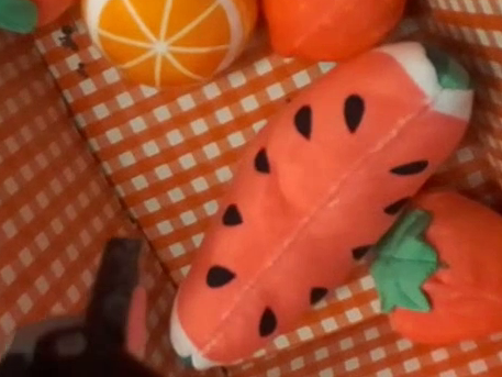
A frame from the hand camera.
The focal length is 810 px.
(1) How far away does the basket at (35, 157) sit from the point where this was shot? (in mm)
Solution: Looks like 278 millimetres.
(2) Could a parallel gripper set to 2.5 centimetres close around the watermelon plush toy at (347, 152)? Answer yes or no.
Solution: no
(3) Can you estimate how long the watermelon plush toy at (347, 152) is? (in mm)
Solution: It's 132 millimetres long.
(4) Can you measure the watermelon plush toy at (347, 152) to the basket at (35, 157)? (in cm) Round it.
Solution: Just about 11 centimetres.
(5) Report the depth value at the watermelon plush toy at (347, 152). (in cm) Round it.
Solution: 25 centimetres from the camera.
